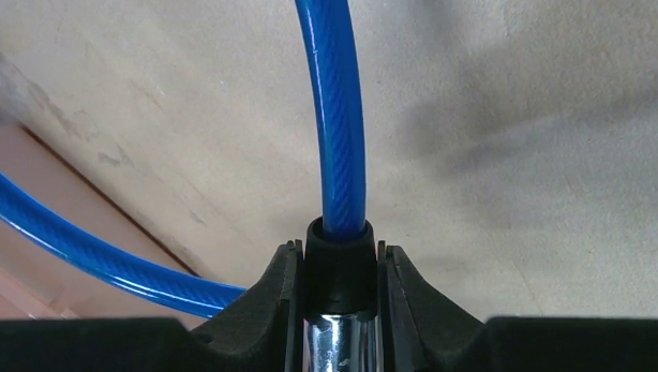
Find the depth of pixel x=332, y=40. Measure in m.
Maybe 0.103 metres.
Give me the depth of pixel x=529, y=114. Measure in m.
It's roughly 0.128 metres from the lens.
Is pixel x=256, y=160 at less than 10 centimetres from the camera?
no
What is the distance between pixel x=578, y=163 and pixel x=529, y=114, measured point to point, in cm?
I get 2.1 centimetres.
